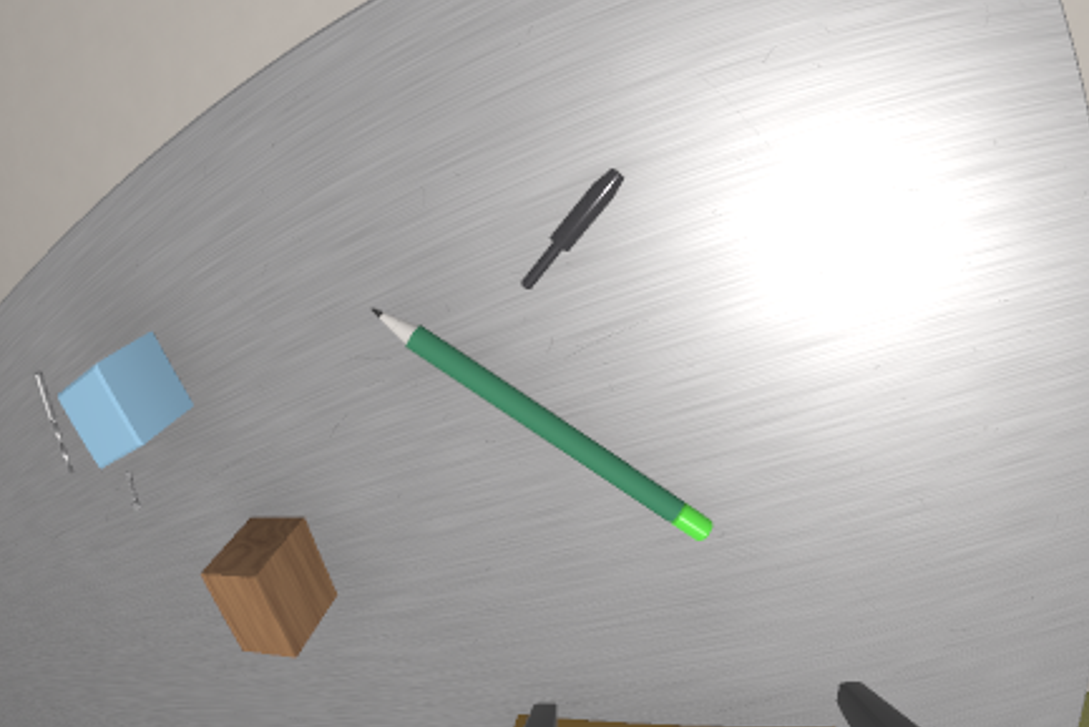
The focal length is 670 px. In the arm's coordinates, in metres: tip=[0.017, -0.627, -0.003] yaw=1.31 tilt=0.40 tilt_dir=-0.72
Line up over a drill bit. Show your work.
Drill bit: pixel (51, 418)
Spot straight below the gripper: (709, 499)
Offset right in the picture: about -0.326 m
Offset up in the picture: about 0.020 m
Picture right, in the arm's axes = (cos(yaw), sin(yaw)) = (cos(1.31), sin(1.31)) = (0.258, 0.966)
Picture up, in the arm's axes = (-sin(yaw), cos(yaw)) = (-0.966, 0.258)
Move = offset right * picture right + offset up * picture up = -0.326 * (0.258, 0.966) + 0.020 * (-0.966, 0.258) = (-0.103, -0.310) m
Goal = tip + move = (0.017, -0.627) + (-0.103, -0.310) = (-0.086, -0.937) m
Length of the move = sqrt((-0.103)^2 + (-0.310)^2) = 0.327 m
Lined up already (within 0.02 m)? 0.327 >= 0.02, so no
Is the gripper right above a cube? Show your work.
Cube: pixel (124, 401)
Spot straight below the gripper: (709, 499)
Offset right in the picture: about -0.221 m
Offset up in the picture: about 0.046 m
Picture right, in the arm's axes = (cos(yaw), sin(yaw)) = (cos(1.31), sin(1.31)) = (0.258, 0.966)
Picture up, in the arm's axes = (-sin(yaw), cos(yaw)) = (-0.966, 0.258)
Move = offset right * picture right + offset up * picture up = -0.221 * (0.258, 0.966) + 0.046 * (-0.966, 0.258) = (-0.101, -0.202) m
Goal = tip + move = (0.017, -0.627) + (-0.101, -0.202) = (-0.084, -0.829) m
Length of the move = sqrt((-0.101)^2 + (-0.202)^2) = 0.226 m
Lined up (within 0.02 m)? 0.226 >= 0.02, so no
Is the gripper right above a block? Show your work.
Block: pixel (270, 584)
Spot straight below the gripper: (709, 499)
Offset right in the picture: about -0.169 m
Offset up in the picture: about -0.034 m
Picture right, in the arm's axes = (cos(yaw), sin(yaw)) = (cos(1.31), sin(1.31)) = (0.258, 0.966)
Picture up, in the arm's axes = (-sin(yaw), cos(yaw)) = (-0.966, 0.258)
Move = offset right * picture right + offset up * picture up = -0.169 * (0.258, 0.966) + (-0.034) * (-0.966, 0.258) = (-0.011, -0.172) m
Goal = tip + move = (0.017, -0.627) + (-0.011, -0.172) = (0.006, -0.799) m
Length of the move = sqrt((-0.011)^2 + (-0.172)^2) = 0.172 m
Lined up (within 0.02 m)? 0.172 >= 0.02, so no
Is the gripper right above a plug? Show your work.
Plug: pixel (577, 222)
Spot straight below the gripper: (709, 499)
Offset right in the picture: about -0.044 m
Offset up in the picture: about 0.098 m
Picture right, in the arm's axes = (cos(yaw), sin(yaw)) = (cos(1.31), sin(1.31)) = (0.258, 0.966)
Picture up, in the arm's axes = (-sin(yaw), cos(yaw)) = (-0.966, 0.258)
Move = offset right * picture right + offset up * picture up = -0.044 * (0.258, 0.966) + 0.098 * (-0.966, 0.258) = (-0.106, -0.017) m
Goal = tip + move = (0.017, -0.627) + (-0.106, -0.017) = (-0.089, -0.644) m
Length of the move = sqrt((-0.106)^2 + (-0.017)^2) = 0.107 m
Lined up (within 0.02 m)? 0.107 >= 0.02, so no
